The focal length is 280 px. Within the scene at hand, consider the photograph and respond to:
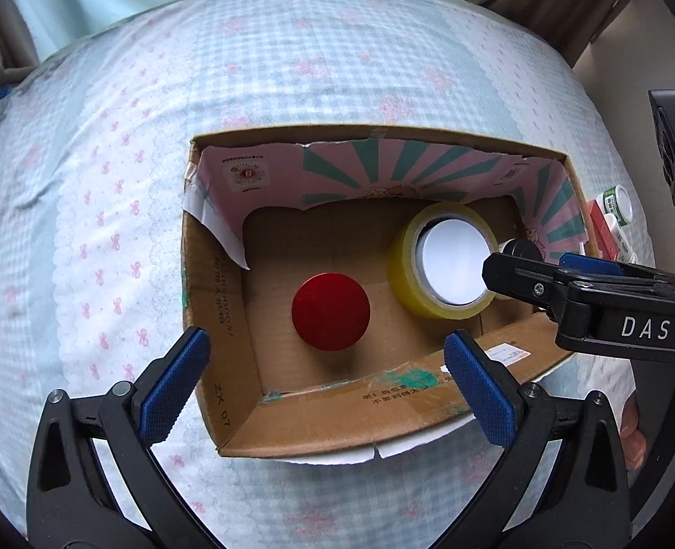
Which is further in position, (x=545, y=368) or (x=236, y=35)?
(x=236, y=35)

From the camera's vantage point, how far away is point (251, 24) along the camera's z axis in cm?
25.7

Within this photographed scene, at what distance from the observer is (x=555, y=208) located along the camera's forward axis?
0.683 feet

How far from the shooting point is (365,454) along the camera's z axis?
12.8cm

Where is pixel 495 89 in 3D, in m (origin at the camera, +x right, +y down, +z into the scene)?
(0.244, -0.271, 0.301)

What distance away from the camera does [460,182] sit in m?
0.209

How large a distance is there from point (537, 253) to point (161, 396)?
0.943 ft

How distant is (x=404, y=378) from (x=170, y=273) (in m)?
0.203

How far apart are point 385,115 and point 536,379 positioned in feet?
0.914

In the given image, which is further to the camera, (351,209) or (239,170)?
(351,209)

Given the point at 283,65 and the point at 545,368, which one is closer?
the point at 545,368

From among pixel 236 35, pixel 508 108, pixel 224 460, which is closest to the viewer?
pixel 224 460

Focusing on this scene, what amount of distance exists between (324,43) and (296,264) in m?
0.289

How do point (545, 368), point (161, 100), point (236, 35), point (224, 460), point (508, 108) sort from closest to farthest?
point (545, 368) → point (224, 460) → point (161, 100) → point (236, 35) → point (508, 108)

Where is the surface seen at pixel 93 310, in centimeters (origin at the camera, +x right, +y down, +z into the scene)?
(-22.8, 4.1, 18.6)

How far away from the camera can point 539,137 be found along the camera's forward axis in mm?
300

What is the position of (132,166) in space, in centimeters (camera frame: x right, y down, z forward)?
(-20.9, -10.6, 21.2)

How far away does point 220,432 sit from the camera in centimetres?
11.4

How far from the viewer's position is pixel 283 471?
7.69 inches

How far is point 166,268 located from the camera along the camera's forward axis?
0.206 meters

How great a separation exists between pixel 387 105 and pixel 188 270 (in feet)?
0.870

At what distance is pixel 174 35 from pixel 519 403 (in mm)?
518

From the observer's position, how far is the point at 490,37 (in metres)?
0.329
